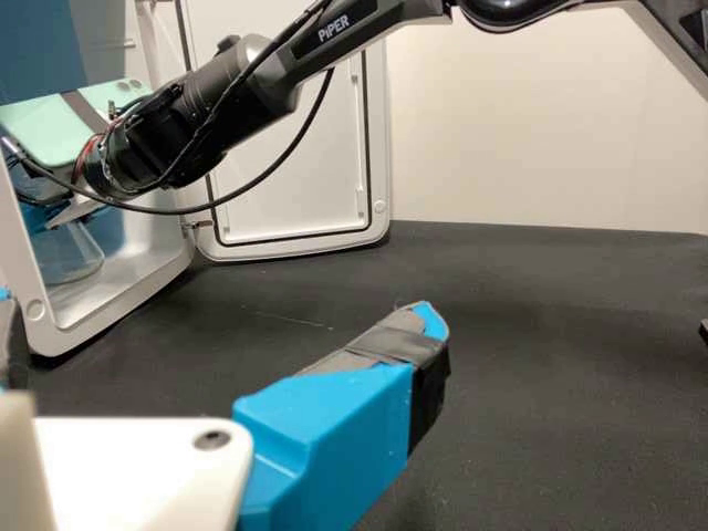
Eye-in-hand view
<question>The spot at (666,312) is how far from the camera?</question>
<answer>49.1 cm</answer>
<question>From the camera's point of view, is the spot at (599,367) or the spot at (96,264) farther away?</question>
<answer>the spot at (96,264)</answer>
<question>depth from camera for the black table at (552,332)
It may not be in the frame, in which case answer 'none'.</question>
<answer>46.7 cm</answer>
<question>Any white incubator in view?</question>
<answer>yes</answer>
